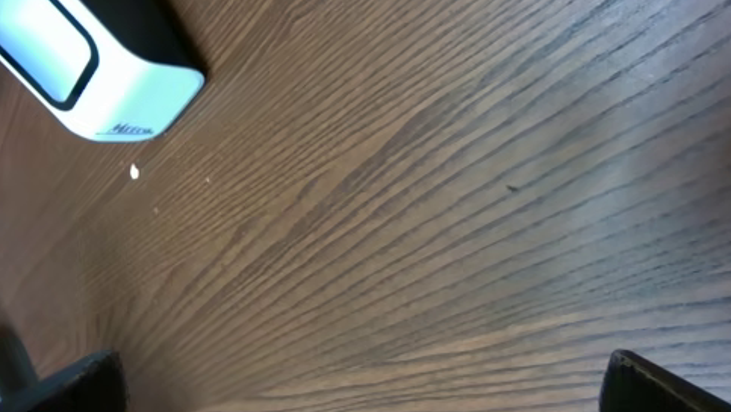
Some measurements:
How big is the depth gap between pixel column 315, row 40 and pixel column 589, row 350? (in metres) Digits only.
0.039
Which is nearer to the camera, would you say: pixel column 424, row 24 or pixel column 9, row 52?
pixel column 424, row 24
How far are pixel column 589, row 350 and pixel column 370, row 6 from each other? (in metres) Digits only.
0.203
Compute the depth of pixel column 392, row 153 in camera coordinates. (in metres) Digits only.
0.267
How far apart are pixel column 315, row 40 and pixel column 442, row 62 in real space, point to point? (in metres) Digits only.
0.079
